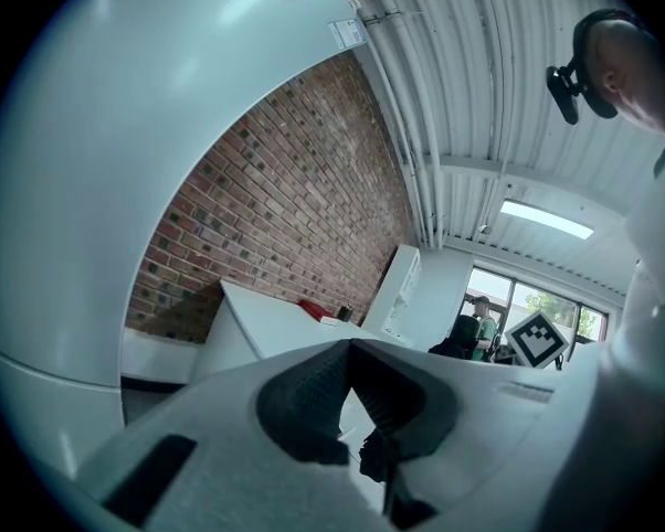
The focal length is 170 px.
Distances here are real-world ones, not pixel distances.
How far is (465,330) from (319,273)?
3.745 ft

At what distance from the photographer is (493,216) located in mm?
1821

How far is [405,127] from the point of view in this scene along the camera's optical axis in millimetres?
1209

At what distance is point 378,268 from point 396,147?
1465 millimetres

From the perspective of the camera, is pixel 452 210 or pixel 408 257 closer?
pixel 408 257

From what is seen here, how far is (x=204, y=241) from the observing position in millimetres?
666

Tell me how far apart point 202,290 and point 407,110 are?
75.94 inches

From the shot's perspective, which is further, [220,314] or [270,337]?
[220,314]

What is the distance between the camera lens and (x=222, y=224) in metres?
0.703

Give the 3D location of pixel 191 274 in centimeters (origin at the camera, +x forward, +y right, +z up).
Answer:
(66.1, -65.7, -4.4)

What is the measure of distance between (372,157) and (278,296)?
1.400m

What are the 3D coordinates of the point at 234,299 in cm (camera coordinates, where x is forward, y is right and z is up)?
(66.0, -41.8, -14.5)

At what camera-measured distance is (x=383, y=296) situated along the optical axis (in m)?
2.051

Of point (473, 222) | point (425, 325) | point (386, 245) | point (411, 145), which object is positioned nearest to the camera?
point (411, 145)

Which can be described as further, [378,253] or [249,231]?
[378,253]

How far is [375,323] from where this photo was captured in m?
1.978

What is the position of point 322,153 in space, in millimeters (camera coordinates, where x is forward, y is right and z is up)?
(944, -78, 720)

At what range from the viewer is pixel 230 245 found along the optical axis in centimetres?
76.3

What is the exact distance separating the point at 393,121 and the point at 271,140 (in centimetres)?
132.5

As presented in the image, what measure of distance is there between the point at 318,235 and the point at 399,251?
1427mm

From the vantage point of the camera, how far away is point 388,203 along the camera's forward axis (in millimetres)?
1753

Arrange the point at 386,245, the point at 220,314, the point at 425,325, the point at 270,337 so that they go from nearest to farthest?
the point at 270,337
the point at 220,314
the point at 386,245
the point at 425,325

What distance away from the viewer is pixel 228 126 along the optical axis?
6.16 inches
